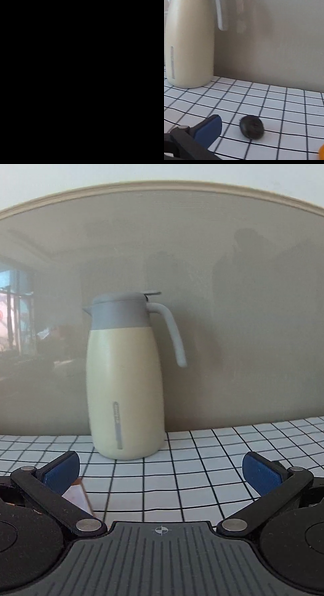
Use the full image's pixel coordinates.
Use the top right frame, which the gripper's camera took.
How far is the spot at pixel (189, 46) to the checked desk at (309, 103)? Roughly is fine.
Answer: 31cm
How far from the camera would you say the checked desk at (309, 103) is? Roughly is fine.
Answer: 41cm
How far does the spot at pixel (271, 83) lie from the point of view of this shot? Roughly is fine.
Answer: 53cm
